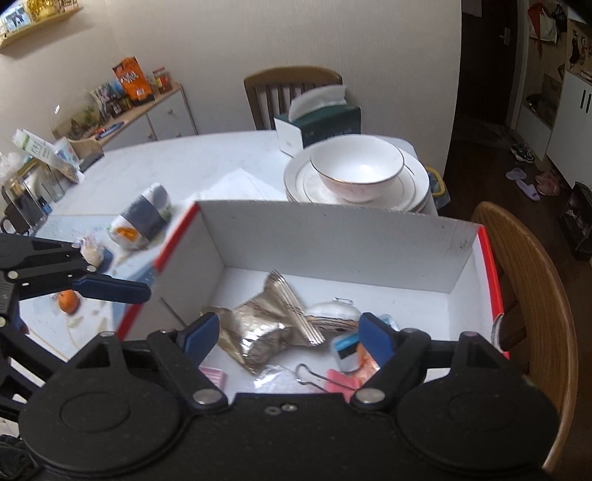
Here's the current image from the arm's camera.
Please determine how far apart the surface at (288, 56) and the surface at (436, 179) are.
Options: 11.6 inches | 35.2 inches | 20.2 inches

35.2 inches

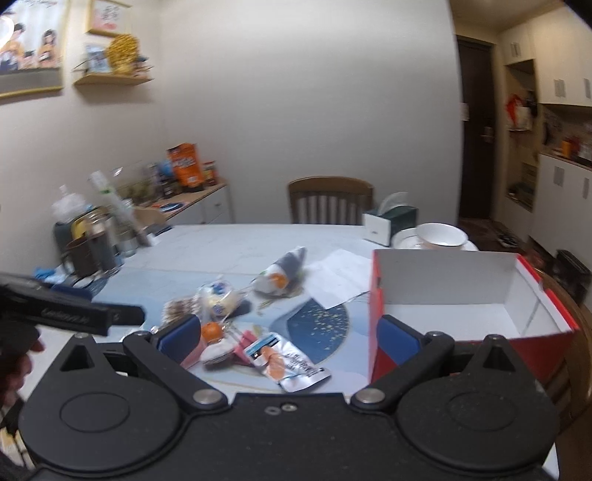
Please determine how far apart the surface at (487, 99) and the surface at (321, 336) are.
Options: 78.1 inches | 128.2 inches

128.2 inches

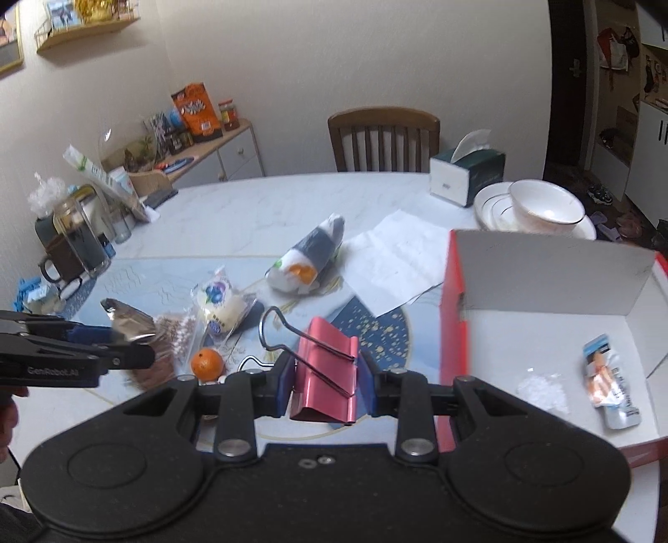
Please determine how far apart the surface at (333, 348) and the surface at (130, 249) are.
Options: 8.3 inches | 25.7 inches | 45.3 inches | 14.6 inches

25.7 inches

